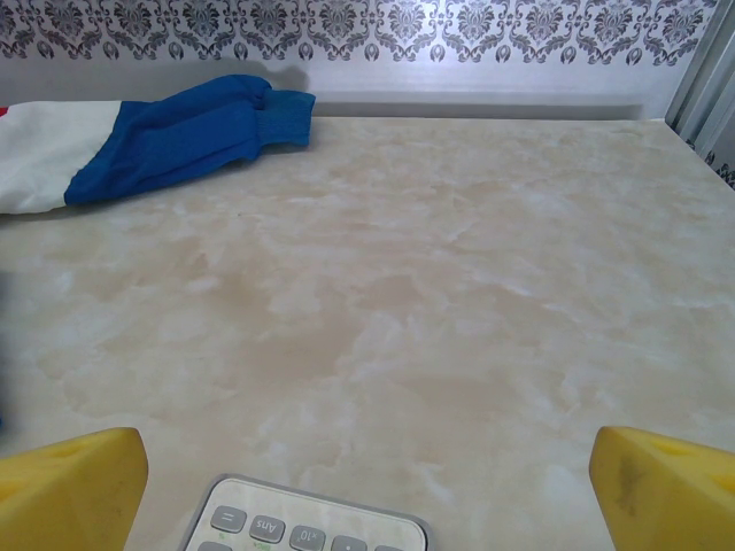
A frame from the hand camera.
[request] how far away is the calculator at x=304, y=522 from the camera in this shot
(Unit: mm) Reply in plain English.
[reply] The camera sees the calculator at x=304, y=522 at a depth of 152mm.
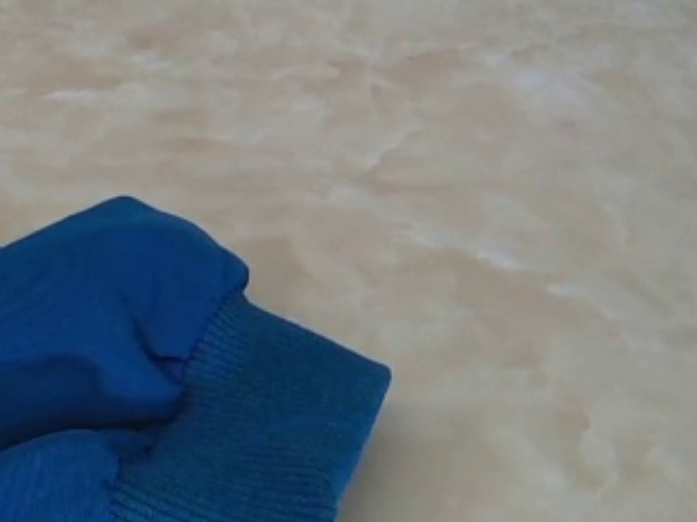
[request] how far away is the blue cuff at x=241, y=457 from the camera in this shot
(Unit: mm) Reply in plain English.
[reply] The camera sees the blue cuff at x=241, y=457 at a depth of 171mm.
